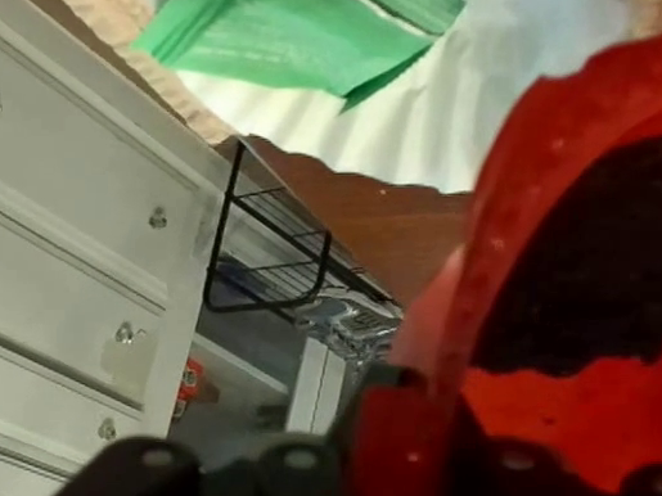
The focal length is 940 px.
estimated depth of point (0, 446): 1.726 meters
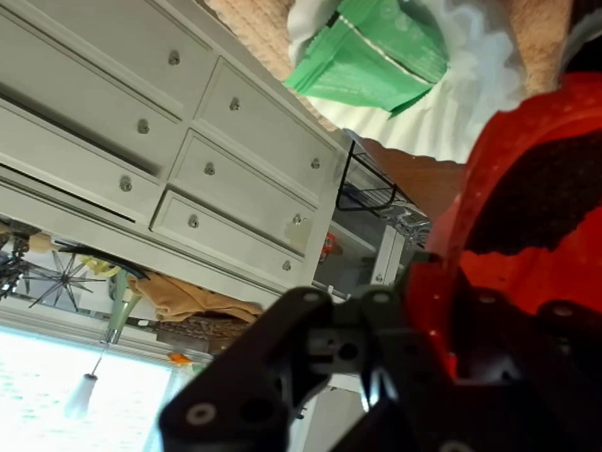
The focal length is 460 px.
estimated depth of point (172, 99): 1.646 meters
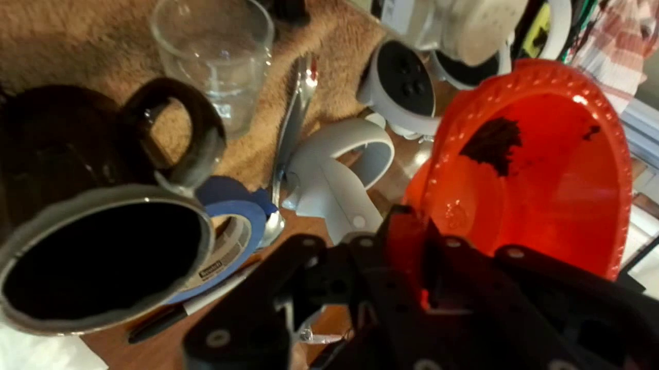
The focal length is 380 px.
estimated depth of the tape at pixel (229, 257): 0.305 meters
